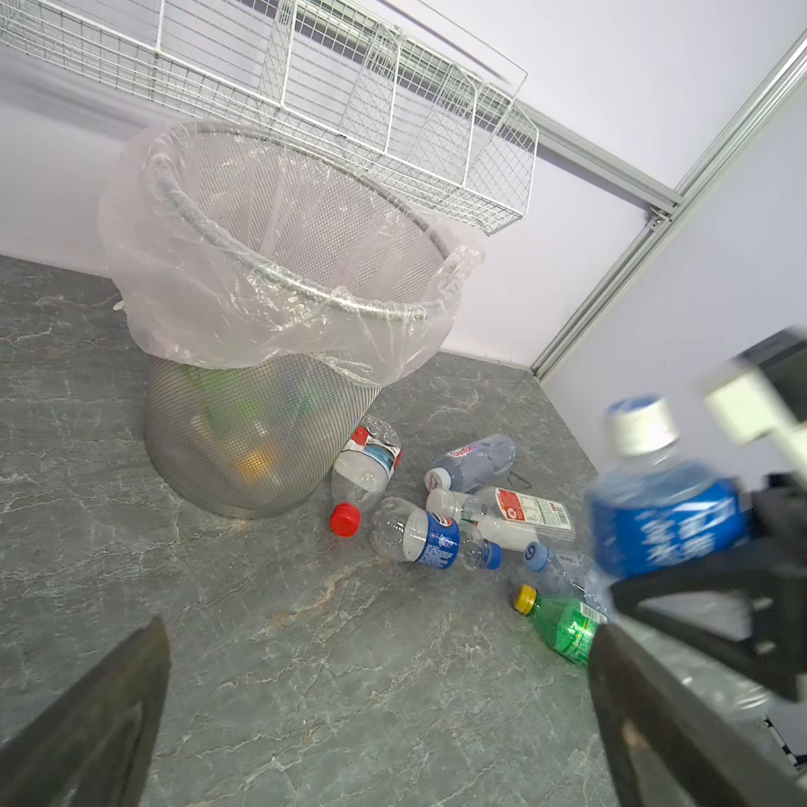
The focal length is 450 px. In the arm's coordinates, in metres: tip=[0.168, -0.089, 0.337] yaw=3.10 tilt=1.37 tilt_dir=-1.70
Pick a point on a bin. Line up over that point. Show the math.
Bin: at (259, 432)
Where the gripper would land: below the image
Error right in the image ≈ -0.009 m
Error up in the image ≈ 0.238 m
Image right, in the arm's axes = (cos(yaw), sin(yaw)) = (cos(3.10), sin(3.10)) = (-0.999, 0.042)
Image up, in the arm's axes = (-sin(yaw), cos(yaw)) = (-0.042, -0.999)
Move = error right × image right + error up × image up = -0.009 × (-0.999, 0.042) + 0.238 × (-0.042, -0.999) = (-0.001, -0.238) m
New position = tip + move = (0.168, -0.089) + (-0.001, -0.238) = (0.167, -0.327) m
Distance to move = √((-0.001)² + (-0.238)²) = 0.238 m
Lined up before moving (within 0.02 m)? 0.238 ≥ 0.02, so no
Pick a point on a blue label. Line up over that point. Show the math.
Blue label: at (436, 539)
Where the gripper would land: below the image
Error right in the image ≈ 0.215 m
Error up in the image ≈ 0.255 m
Image right, in the arm's axes = (cos(yaw), sin(yaw)) = (cos(3.10), sin(3.10)) = (-0.999, 0.042)
Image up, in the arm's axes = (-sin(yaw), cos(yaw)) = (-0.042, -0.999)
Move = error right × image right + error up × image up = 0.215 × (-0.999, 0.042) + 0.255 × (-0.042, -0.999) = (-0.225, -0.246) m
New position = tip + move = (0.168, -0.089) + (-0.225, -0.246) = (-0.057, -0.335) m
Distance to move = √((-0.225)² + (-0.246)²) = 0.333 m
Lined up before moving (within 0.02 m)? 0.333 ≥ 0.02, so no
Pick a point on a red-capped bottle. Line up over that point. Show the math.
Red-capped bottle: at (364, 465)
Where the gripper would land: below the image
Error right in the image ≈ 0.130 m
Error up in the image ≈ 0.332 m
Image right, in the arm's axes = (cos(yaw), sin(yaw)) = (cos(3.10), sin(3.10)) = (-0.999, 0.042)
Image up, in the arm's axes = (-sin(yaw), cos(yaw)) = (-0.042, -0.999)
Move = error right × image right + error up × image up = 0.130 × (-0.999, 0.042) + 0.332 × (-0.042, -0.999) = (-0.144, -0.326) m
New position = tip + move = (0.168, -0.089) + (-0.144, -0.326) = (0.024, -0.415) m
Distance to move = √((-0.144)² + (-0.326)²) = 0.356 m
Lined up before moving (within 0.02 m)? 0.356 ≥ 0.02, so no
